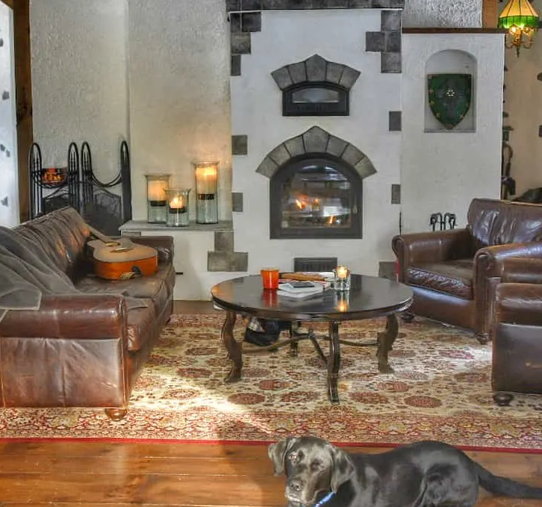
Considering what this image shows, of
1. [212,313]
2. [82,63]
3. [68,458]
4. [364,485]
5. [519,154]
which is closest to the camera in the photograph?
[364,485]

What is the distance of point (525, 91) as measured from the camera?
1036 cm

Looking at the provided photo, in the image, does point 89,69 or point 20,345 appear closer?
point 20,345

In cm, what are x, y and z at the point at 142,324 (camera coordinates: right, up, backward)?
(-59, -32, -396)

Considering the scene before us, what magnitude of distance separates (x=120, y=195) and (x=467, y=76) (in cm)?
304

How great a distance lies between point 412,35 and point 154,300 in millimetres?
3505

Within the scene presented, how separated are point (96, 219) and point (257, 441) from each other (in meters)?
4.01

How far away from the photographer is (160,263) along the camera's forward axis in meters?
5.55

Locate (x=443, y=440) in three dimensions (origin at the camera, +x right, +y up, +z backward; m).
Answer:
(0.71, -0.77, -3.61)

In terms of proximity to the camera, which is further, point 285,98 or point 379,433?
point 285,98

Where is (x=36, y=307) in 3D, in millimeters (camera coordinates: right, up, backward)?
(-973, -223, -3602)

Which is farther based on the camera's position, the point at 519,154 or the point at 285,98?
the point at 519,154

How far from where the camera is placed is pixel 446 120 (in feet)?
23.6

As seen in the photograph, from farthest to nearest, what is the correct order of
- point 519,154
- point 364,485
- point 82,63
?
point 519,154, point 82,63, point 364,485

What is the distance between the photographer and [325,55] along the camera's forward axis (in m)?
6.36

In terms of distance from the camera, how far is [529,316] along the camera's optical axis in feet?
13.0

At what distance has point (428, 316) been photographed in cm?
548

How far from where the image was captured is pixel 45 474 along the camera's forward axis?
3.27 m

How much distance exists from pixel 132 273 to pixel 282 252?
171 centimetres

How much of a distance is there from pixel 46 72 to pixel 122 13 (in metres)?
0.80

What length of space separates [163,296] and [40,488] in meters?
1.91

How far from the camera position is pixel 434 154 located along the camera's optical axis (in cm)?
707

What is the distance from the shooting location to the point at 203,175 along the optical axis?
6.66 meters
